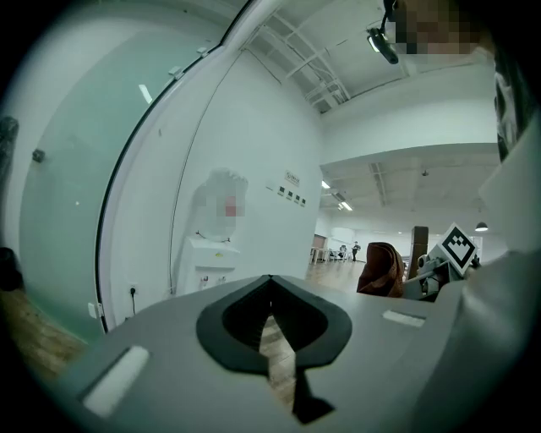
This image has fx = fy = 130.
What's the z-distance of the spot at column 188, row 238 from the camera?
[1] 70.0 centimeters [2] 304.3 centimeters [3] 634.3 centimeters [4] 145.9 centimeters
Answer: [1] 70.0 centimeters
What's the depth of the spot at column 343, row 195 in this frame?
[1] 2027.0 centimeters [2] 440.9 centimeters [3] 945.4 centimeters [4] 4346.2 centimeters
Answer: [2] 440.9 centimeters
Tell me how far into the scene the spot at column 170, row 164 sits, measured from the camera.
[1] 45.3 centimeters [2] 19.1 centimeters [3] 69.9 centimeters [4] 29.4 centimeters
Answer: [3] 69.9 centimeters
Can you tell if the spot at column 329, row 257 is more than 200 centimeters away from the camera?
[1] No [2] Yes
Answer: [2] Yes
